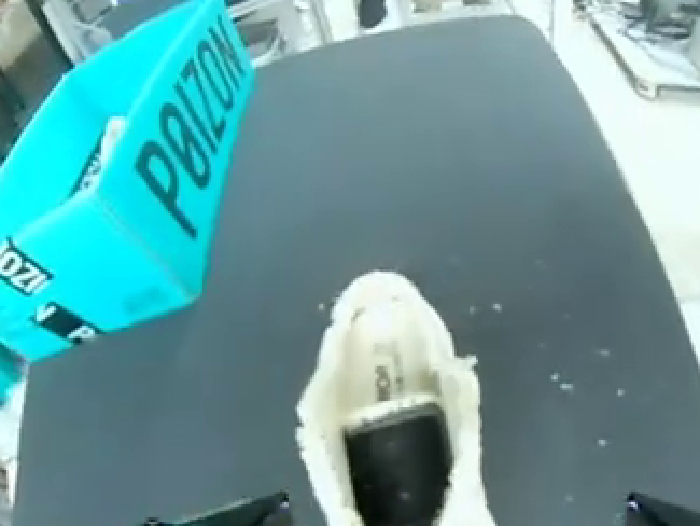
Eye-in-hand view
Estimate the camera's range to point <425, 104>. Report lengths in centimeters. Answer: Estimated at 47.5 centimeters.
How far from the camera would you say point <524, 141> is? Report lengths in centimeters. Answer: Somewhere near 40.3 centimeters.
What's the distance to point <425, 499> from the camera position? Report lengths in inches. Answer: It's about 7.8 inches away.
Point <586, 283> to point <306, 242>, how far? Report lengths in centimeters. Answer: Looks like 23.4 centimeters.
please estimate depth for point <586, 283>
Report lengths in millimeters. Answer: Its depth is about 301 millimeters.
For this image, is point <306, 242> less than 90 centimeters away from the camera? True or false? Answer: true
